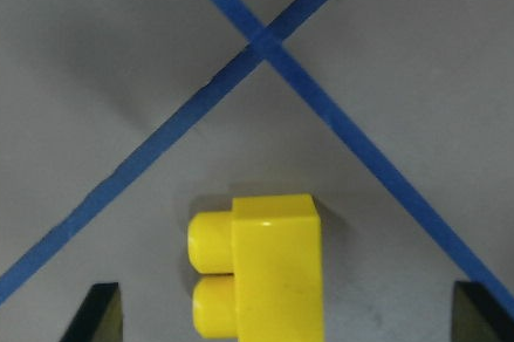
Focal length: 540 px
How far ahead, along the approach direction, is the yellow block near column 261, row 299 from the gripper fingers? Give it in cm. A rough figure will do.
7
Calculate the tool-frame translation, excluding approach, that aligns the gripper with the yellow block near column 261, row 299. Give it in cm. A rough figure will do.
left by 1, down by 4
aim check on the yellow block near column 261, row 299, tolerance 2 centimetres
No
